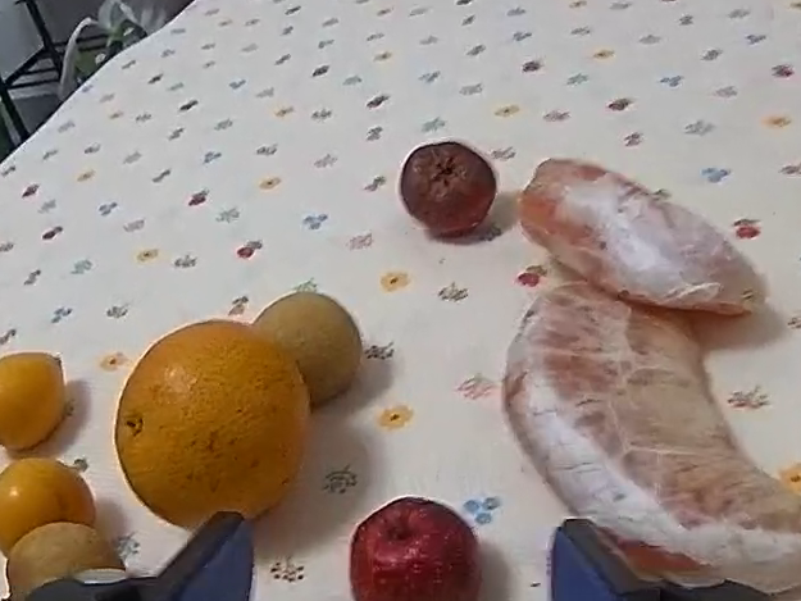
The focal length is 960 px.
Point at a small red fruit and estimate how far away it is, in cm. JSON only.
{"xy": [414, 567], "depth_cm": 16.3}
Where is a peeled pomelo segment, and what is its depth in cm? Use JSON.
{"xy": [655, 442], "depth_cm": 17.1}
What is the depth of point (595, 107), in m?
0.299
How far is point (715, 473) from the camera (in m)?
0.164
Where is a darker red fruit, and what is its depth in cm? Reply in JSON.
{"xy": [446, 189], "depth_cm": 25.3}
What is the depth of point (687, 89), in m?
0.295
